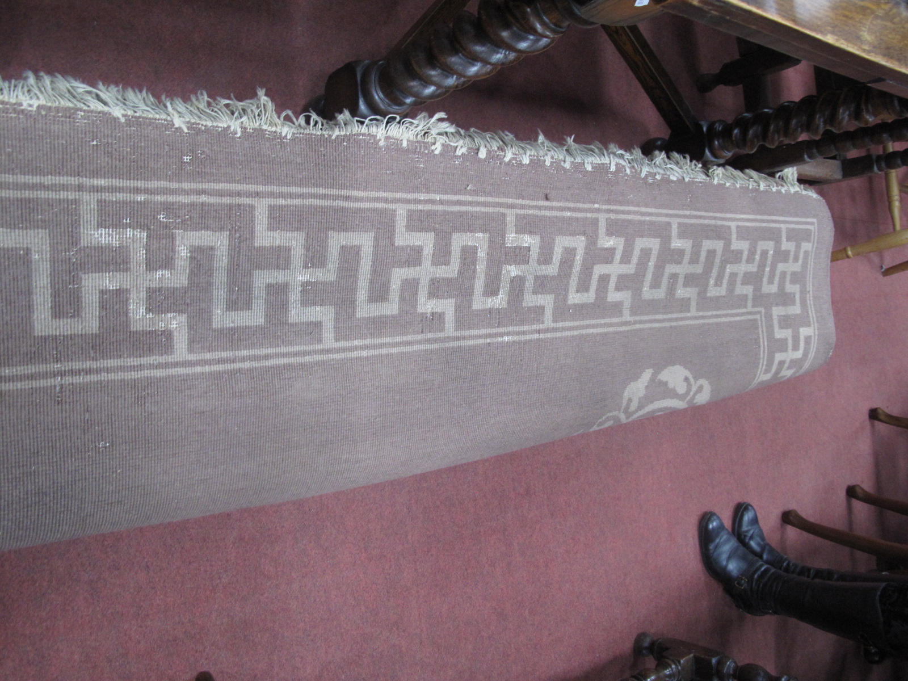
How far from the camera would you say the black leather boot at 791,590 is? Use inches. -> 52.9
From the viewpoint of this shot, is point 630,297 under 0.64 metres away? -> No.
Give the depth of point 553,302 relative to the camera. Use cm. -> 87.1
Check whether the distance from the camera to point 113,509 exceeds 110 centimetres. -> No.
